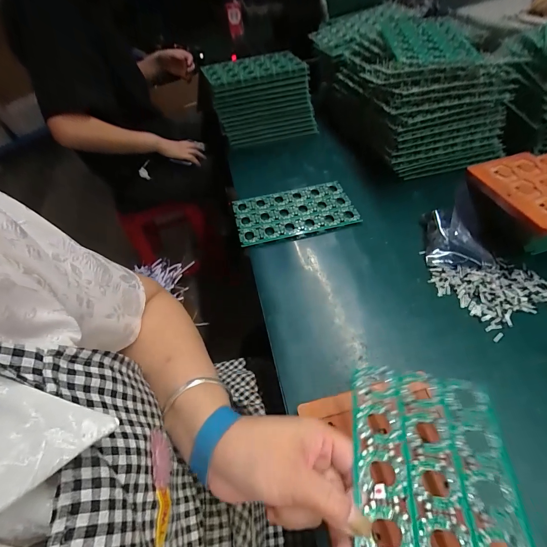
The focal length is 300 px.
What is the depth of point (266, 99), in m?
0.63
